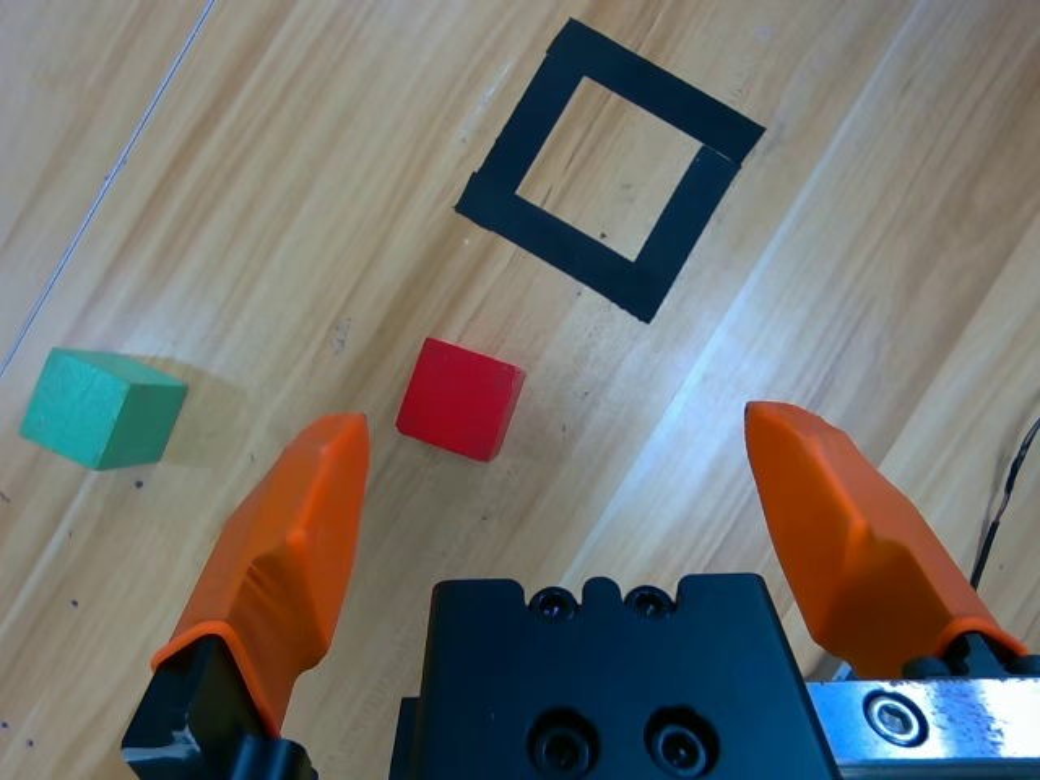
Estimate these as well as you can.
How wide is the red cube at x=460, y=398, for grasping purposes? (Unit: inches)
1.7 in.

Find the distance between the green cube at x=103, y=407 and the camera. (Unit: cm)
26.3 cm.

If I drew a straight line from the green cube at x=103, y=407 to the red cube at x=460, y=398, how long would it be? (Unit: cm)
15.0 cm.

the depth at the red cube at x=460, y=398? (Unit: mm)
253 mm.

